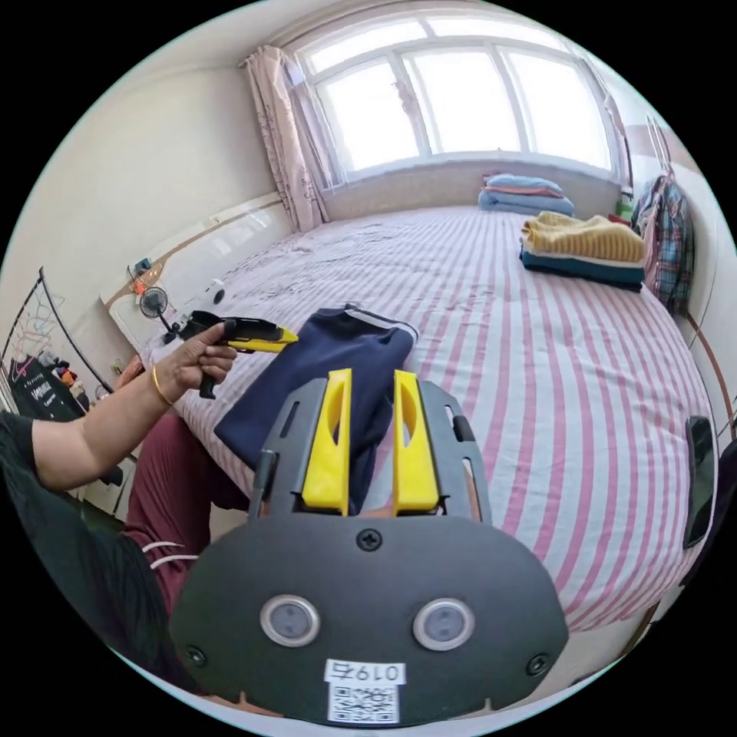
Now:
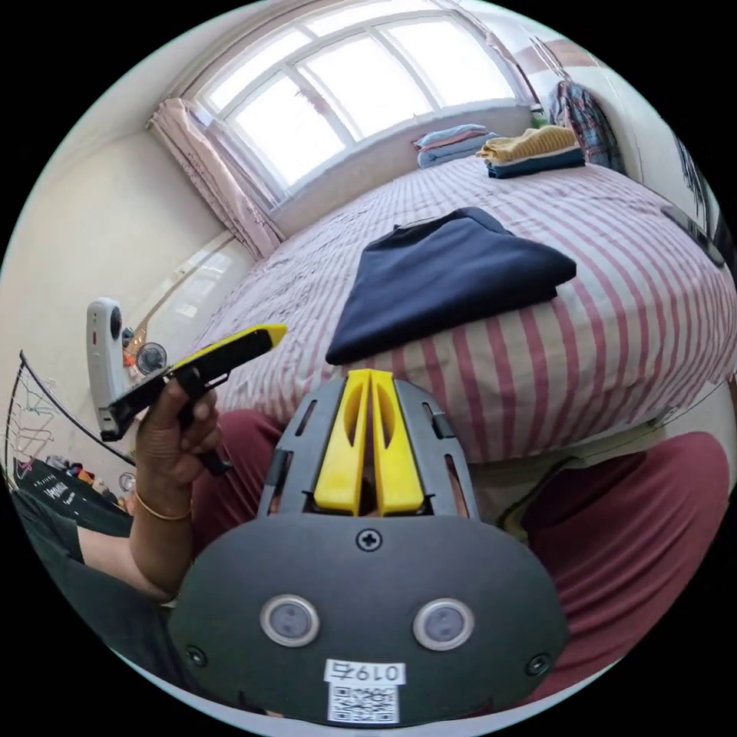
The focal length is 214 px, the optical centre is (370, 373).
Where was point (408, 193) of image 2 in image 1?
[435, 238]
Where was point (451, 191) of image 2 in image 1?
[464, 261]
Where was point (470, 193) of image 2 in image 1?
[474, 277]
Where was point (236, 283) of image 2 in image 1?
[264, 247]
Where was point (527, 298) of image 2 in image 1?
hidden
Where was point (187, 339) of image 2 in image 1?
[198, 286]
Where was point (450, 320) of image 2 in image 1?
hidden
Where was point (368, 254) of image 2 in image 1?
[308, 327]
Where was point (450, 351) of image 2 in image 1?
hidden
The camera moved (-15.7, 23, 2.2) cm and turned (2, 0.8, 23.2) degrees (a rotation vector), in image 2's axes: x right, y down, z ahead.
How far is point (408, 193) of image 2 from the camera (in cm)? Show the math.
Match in image 1: (435, 238)
Lens distortion: too large to triangulate
Depth ≈ 79.8 cm
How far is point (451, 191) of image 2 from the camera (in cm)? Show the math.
Match in image 1: (464, 261)
Lens distortion: too large to triangulate
Depth ≈ 55.9 cm
